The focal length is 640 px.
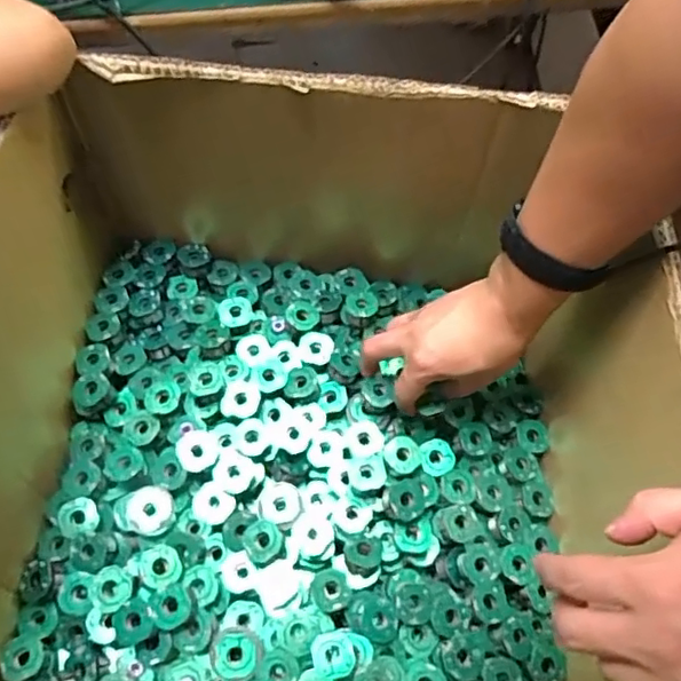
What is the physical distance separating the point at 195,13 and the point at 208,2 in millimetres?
16

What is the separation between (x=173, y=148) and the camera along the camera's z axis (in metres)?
0.551

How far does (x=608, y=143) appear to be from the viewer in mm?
337

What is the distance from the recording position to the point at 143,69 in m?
0.473

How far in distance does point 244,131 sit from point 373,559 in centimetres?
36.7

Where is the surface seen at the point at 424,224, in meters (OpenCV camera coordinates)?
(0.077, -0.107, 0.588)

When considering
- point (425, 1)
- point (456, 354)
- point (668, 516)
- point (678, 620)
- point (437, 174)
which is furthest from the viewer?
point (425, 1)

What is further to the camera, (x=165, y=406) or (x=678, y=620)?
(x=165, y=406)

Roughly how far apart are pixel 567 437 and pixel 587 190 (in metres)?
0.256

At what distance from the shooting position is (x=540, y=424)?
1.955 feet

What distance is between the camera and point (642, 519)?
0.328 metres

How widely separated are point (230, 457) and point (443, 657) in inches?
9.21

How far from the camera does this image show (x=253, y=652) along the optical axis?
0.488m

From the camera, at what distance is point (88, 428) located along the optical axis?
584 mm

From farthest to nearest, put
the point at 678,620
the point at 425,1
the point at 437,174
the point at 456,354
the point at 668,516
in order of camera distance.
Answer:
the point at 425,1 → the point at 437,174 → the point at 456,354 → the point at 668,516 → the point at 678,620

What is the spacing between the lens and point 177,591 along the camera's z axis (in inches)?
19.10

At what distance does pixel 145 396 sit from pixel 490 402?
0.315 meters

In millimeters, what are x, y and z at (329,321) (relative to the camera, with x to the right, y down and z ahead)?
(-11, -19, 620)

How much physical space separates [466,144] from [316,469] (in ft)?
0.974

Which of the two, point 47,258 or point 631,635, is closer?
point 631,635

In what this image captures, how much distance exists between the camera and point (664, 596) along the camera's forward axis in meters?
0.295

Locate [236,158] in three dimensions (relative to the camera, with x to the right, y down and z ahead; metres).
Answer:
(-0.092, -0.160, 0.562)

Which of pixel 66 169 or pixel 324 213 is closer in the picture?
pixel 66 169
